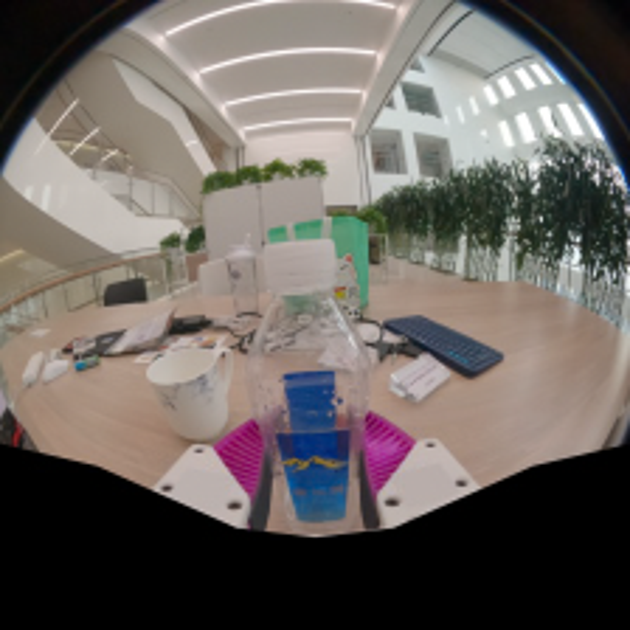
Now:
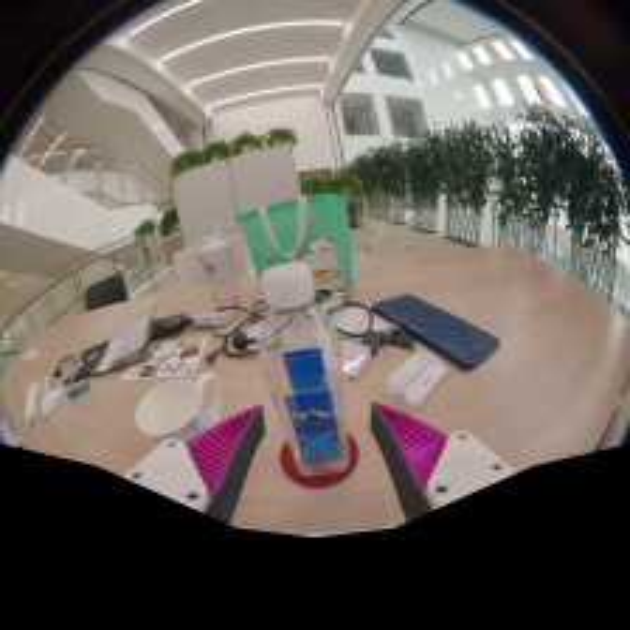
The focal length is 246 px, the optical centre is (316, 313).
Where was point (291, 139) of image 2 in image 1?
[320, 170]
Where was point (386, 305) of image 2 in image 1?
[397, 322]
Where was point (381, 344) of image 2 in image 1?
[389, 352]
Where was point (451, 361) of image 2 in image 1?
[454, 369]
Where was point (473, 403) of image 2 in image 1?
[475, 404]
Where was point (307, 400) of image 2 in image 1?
moved
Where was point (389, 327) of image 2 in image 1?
[398, 340]
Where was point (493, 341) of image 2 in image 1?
[497, 355]
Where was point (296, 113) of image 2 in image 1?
[327, 146]
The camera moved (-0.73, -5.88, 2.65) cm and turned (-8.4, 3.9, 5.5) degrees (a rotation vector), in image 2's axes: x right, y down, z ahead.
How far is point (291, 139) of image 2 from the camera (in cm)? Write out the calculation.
Match in image 1: (320, 170)
Lens distortion: too large to triangulate
Estimated depth: about 254.3 cm
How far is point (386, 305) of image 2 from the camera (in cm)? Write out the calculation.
Match in image 1: (397, 322)
Lens distortion: small
Corrected for the turn = (397, 322) rotated by (8.4, -3.9, -5.5) degrees = (378, 279)
Parallax in y = 279 - 305 = -26 px
Pixels from centre = 279 - 313 = -34 px
Depth = (focal length * move down - pixels from centre * move ahead) / parallax = (246 * (-5.88) - (-34) * 2.65) / (-26) = (-1446.48 - (-90.1)) / (-26) = -1356.38 / (-26) = 52.2 cm
